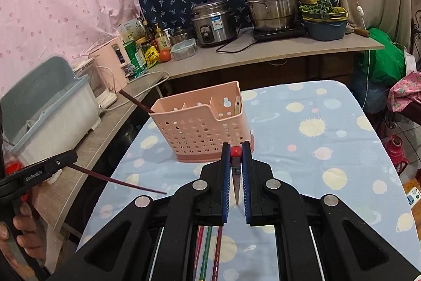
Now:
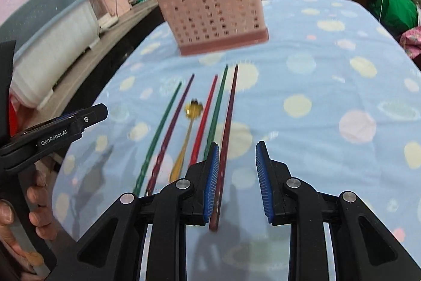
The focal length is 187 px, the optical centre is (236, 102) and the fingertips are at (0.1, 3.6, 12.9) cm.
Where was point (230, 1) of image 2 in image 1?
[217, 126]
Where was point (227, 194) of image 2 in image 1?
out of view
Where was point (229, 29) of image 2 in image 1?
[217, 147]
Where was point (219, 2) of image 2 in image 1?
[207, 127]
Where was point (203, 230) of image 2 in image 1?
out of view
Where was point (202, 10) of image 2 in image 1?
[193, 132]
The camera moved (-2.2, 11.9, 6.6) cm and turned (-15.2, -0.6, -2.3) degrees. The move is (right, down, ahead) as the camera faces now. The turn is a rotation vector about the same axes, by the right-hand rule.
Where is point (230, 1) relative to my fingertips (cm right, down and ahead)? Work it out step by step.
Match in image 1: (217, 126)
Lens distortion: too large to triangulate
Depth ~ 27.8 cm
Right of the camera ~ -1.0 cm
Down from the camera ~ -16.8 cm
Offset = (right, down, depth) - fingertips = (-1.0, -16.8, 27.8) - (0.1, 3.6, 12.9) = (-1.1, -20.4, 14.9) cm
Between the fingers? no
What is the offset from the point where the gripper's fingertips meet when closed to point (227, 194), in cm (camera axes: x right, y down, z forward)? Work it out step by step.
Match in image 1: out of view, so can't triangulate
Depth ~ 17.0 cm
Right of the camera ~ -0.9 cm
Down from the camera ~ 9.1 cm
Offset = (right, down, depth) - fingertips = (-0.9, 9.1, 17.0) - (0.1, 3.6, 12.9) = (-1.0, 5.5, 4.1) cm
Between the fingers? no
